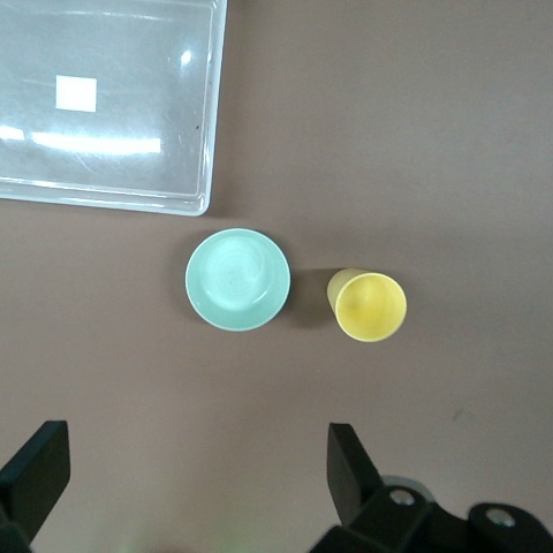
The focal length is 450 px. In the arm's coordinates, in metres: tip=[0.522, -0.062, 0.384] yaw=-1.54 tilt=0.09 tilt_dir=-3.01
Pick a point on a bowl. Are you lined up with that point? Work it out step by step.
Bowl: pixel (237, 279)
Where the gripper would land: (214, 275)
Offset right in the image: about 0.029 m
Offset up in the image: about -0.006 m
Image right, in the arm's axes = (cos(yaw), sin(yaw)) = (cos(-1.54), sin(-1.54)) = (0.031, -1.000)
Image up, in the arm's axes = (-sin(yaw), cos(yaw)) = (1.000, 0.031)
Move = offset right * image right + offset up * image up = 0.029 * (0.031, -1.000) + (-0.006) * (1.000, 0.031) = (-0.005, -0.029) m
Target = tip + move = (0.522, -0.062) + (-0.005, -0.029) = (0.517, -0.091) m
Distance to move = sqrt((-0.005)^2 + (-0.029)^2) = 0.029 m
Lined up (within 0.02 m)? 0.029 >= 0.02, so no
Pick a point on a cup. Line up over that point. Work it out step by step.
Cup: pixel (369, 304)
Where the gripper would land: (214, 275)
Offset right in the image: about 0.187 m
Offset up in the image: about -0.038 m
Image right, in the arm's axes = (cos(yaw), sin(yaw)) = (cos(-1.54), sin(-1.54)) = (0.031, -1.000)
Image up, in the arm's axes = (-sin(yaw), cos(yaw)) = (1.000, 0.031)
Move = offset right * image right + offset up * image up = 0.187 * (0.031, -1.000) + (-0.038) * (1.000, 0.031) = (-0.032, -0.188) m
Target = tip + move = (0.522, -0.062) + (-0.032, -0.188) = (0.490, -0.250) m
Distance to move = sqrt((-0.032)^2 + (-0.188)^2) = 0.191 m
Lined up before the move (within 0.02 m)? 0.191 >= 0.02, so no
